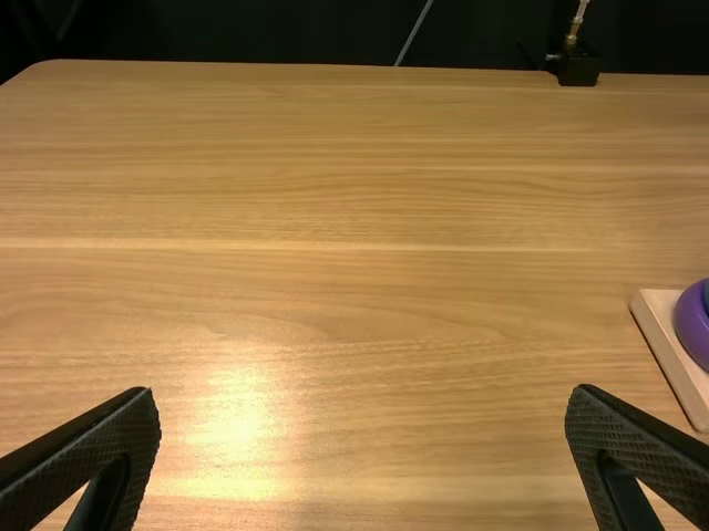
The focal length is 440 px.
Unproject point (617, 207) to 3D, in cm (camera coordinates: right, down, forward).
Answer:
(21.4, -4.6, 35.4)

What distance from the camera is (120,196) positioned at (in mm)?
348

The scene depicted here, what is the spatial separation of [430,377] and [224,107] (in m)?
0.375

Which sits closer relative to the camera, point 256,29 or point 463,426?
point 463,426

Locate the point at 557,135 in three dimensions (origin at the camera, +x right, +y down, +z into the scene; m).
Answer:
(0.205, -0.131, 0.441)

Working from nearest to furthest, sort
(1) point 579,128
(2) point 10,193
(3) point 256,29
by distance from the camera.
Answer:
(2) point 10,193
(1) point 579,128
(3) point 256,29

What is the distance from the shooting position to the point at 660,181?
1.259 feet

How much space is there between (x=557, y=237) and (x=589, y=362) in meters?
0.112

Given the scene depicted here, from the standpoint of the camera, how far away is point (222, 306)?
0.268 metres

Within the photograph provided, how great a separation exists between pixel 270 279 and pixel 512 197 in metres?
0.211

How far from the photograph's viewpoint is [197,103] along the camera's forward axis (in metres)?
0.472

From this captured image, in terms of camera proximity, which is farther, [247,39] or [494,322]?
[247,39]

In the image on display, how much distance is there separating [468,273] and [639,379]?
4.52 inches

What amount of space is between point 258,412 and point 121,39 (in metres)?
0.608

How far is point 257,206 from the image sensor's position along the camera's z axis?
1.124ft

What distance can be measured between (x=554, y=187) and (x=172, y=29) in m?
0.542

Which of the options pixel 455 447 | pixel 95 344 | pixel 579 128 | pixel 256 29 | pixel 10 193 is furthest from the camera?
pixel 256 29

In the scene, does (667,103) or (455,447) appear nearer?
(455,447)

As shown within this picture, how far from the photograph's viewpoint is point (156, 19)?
1.907 feet

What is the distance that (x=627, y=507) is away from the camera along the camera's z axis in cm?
6.5

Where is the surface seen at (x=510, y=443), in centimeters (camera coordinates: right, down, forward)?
(7.4, 8.8, 21.1)

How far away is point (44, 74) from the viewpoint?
1.709ft

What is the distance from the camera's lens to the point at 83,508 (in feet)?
0.199
